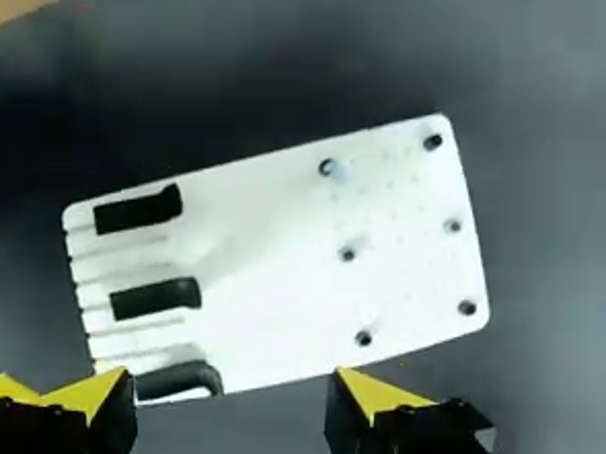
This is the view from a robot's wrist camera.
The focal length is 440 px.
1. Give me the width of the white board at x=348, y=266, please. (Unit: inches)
6.3 inches
